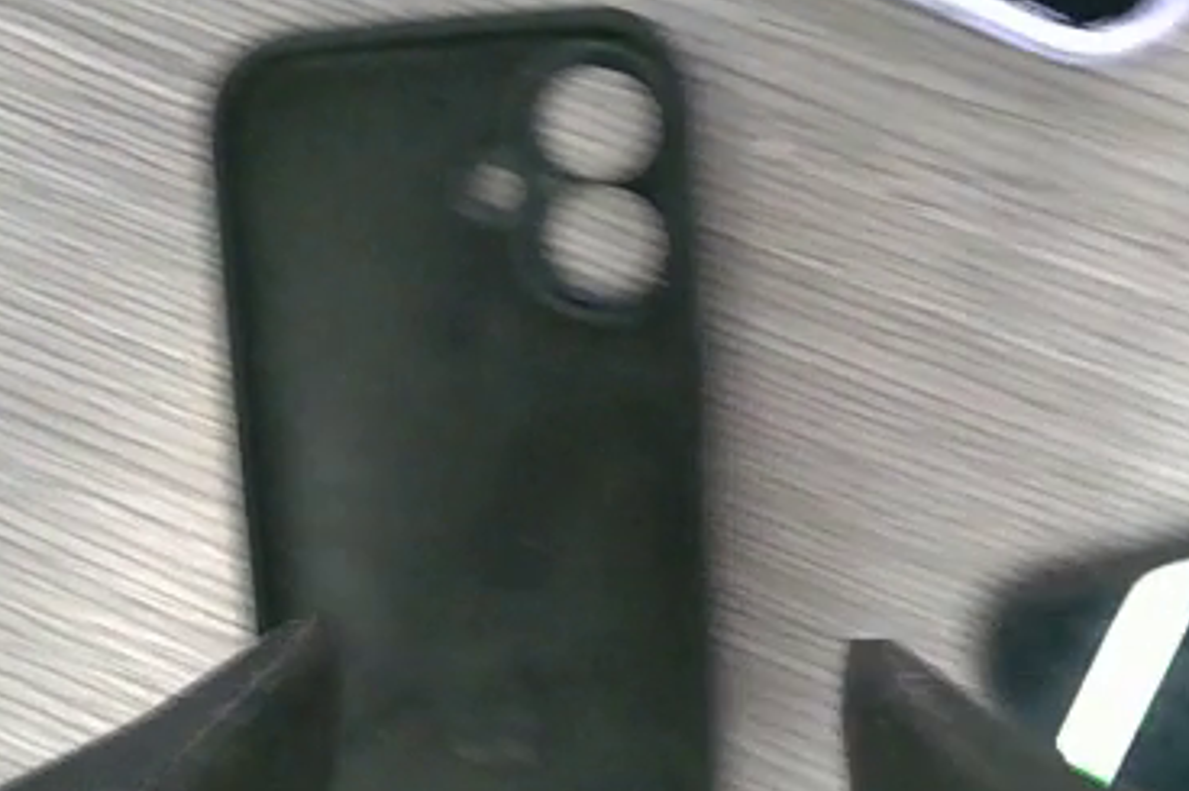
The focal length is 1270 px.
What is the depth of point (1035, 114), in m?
0.186
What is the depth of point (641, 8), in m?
0.191
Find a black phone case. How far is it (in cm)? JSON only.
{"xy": [470, 437], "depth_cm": 20.2}
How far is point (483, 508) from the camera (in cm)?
20.3
